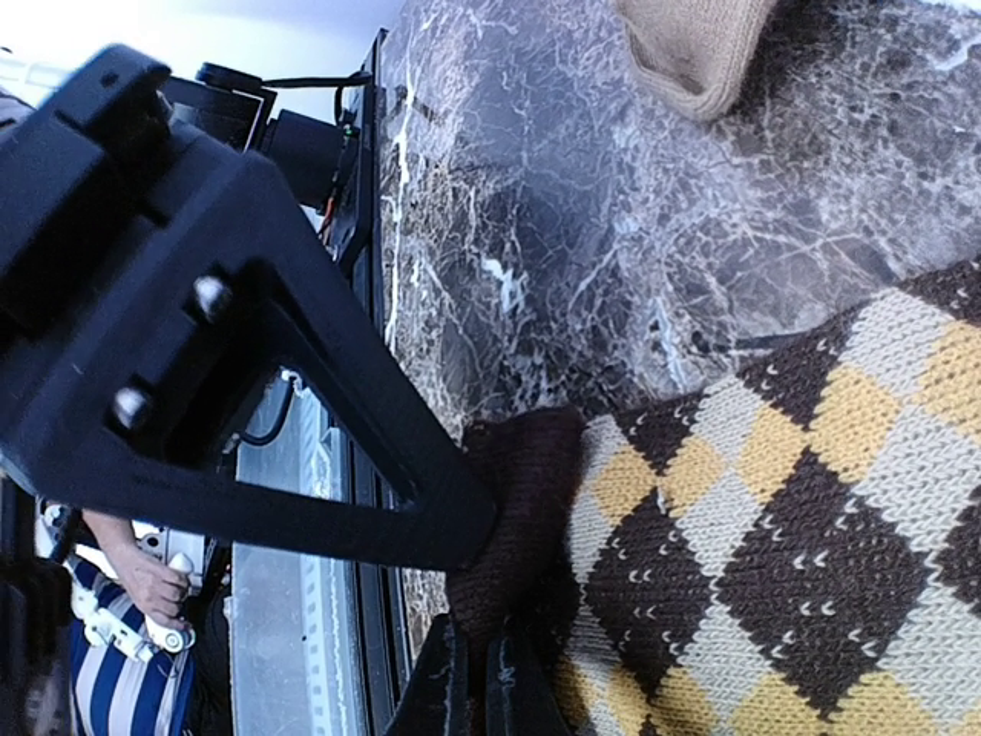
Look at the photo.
Prompt: Aligning with the plain tan sock located at (693, 46). Lateral correction? Vertical correction? I need it in cm. Use a full sentence.
Response: For the TCP to aim directly at the plain tan sock located at (693, 46), the required in-plane correction is 4 cm to the right and 10 cm up.

Prompt: depth of the plain tan sock located at (693, 46)
I need it in cm. Use a full sentence.
Response: The plain tan sock located at (693, 46) has a depth from the camera of 7 cm.

